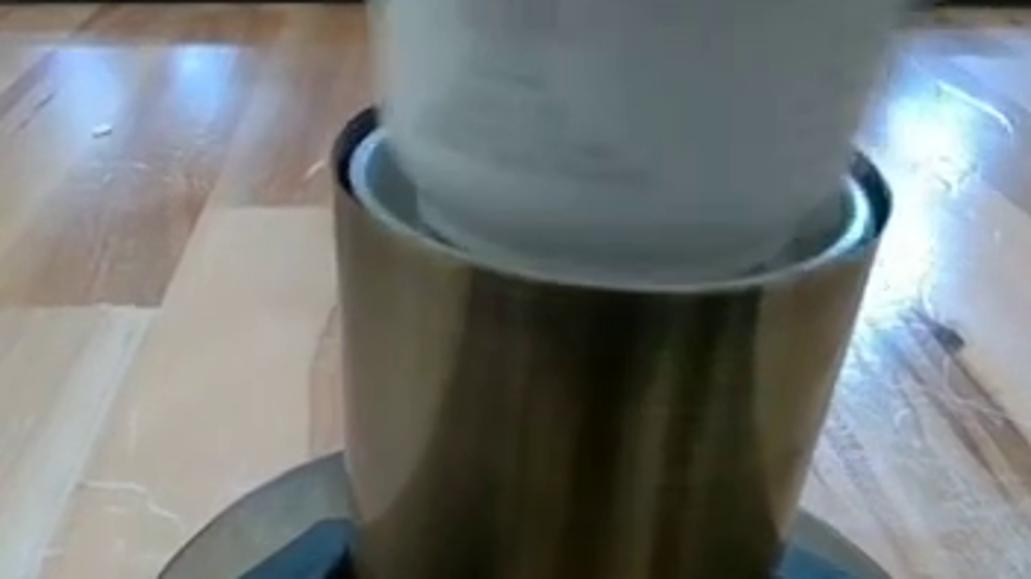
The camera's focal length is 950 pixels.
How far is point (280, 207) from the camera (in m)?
0.255
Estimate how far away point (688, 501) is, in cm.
6.9
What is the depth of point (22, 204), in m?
0.257
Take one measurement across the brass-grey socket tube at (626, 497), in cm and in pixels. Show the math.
Actual span ≈ 3.7 cm
Endpoints: (347, 468), (791, 515)
Apparent span = √((791 - 347)² + (515 - 468)²) = 446 px
